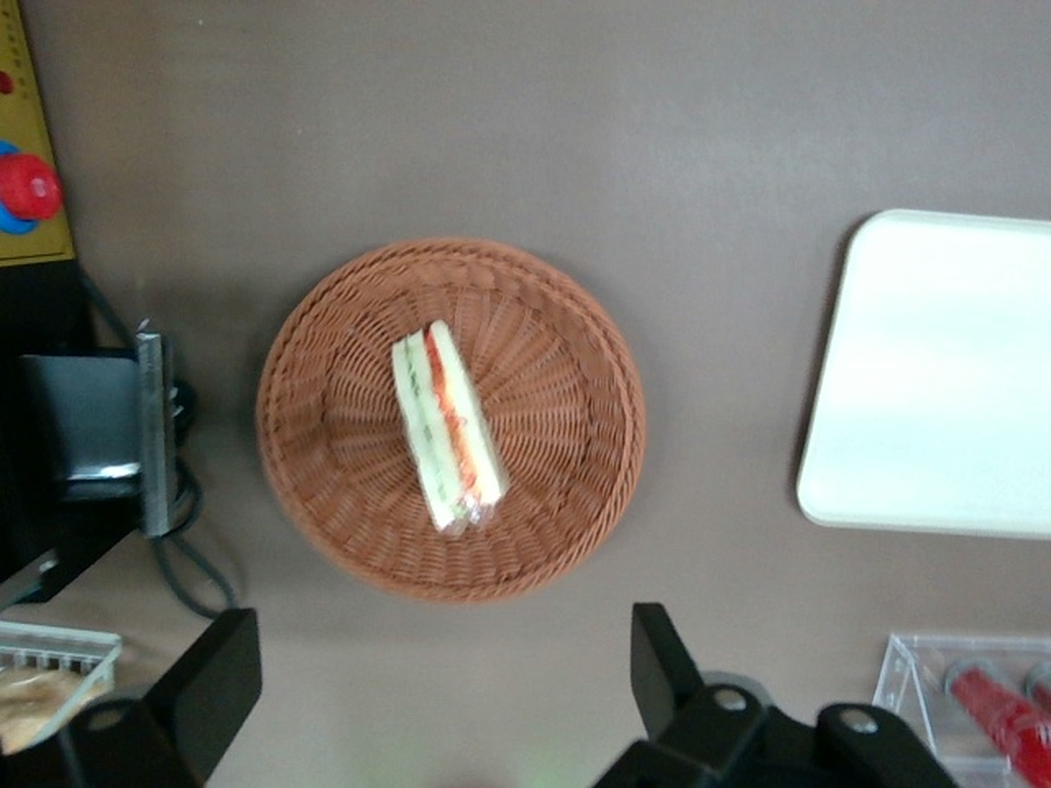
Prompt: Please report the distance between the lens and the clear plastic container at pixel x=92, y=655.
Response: Approx. 0.569 m.

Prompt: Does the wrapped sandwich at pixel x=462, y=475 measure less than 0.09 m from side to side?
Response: Yes.

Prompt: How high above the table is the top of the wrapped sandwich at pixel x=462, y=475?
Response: Approx. 0.125 m.

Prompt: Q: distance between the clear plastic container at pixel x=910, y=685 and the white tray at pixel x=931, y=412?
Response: Approx. 0.285 m.

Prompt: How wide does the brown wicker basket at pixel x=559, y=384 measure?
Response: Approx. 0.287 m.

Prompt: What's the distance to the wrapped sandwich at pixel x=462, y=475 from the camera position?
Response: Approx. 0.425 m.

